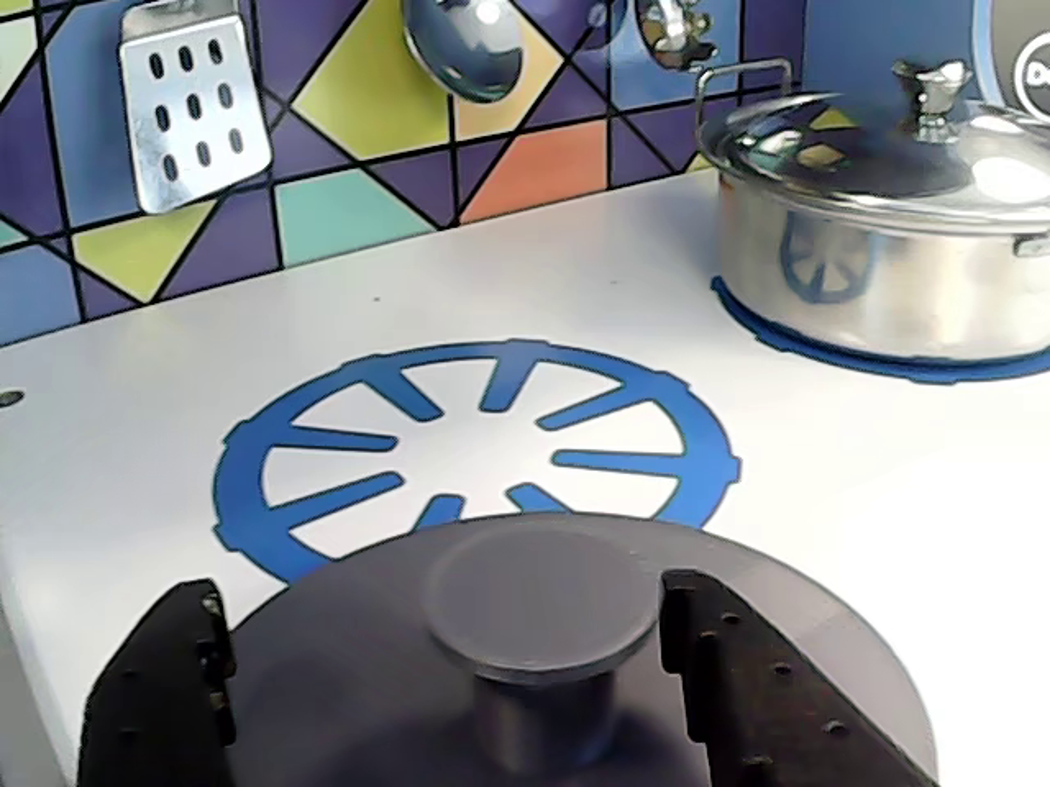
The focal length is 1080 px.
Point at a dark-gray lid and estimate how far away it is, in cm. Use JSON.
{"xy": [837, 659], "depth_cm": 14.6}
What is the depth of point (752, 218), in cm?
24.2
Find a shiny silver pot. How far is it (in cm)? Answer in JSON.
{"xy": [888, 228], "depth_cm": 21.5}
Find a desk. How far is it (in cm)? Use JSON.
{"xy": [919, 541], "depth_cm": 17.3}
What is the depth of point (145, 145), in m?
0.243
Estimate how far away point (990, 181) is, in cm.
22.1
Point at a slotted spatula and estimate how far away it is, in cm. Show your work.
Position in the image: (184, 100)
Endpoints: (126, 113), (255, 91)
Size in pixels = sqrt((255 - 126)^2 + (113 - 91)^2) = 131 px
Real size ≈ 3.1 cm
Distance from the camera = focal length * real size / size in pixels = 1080 * 3.1 / 131 = 25.6 cm
